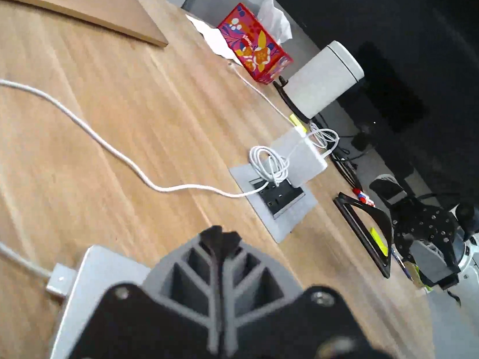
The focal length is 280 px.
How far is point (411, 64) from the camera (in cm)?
92.6
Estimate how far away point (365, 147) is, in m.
1.101
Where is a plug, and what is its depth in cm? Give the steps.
Pixel: (61, 280)
Endpoints: (54, 296), (67, 267)
Span in the image = √((67 - 54)² + (296 - 267)²) = 32 px
Actual span ≈ 1.7 cm
Distance = focal length × actual span / span in the image = 280 × 1.7 / 32 = 14.9 cm
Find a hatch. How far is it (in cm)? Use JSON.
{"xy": [284, 214], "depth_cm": 42.6}
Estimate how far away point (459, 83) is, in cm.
85.0
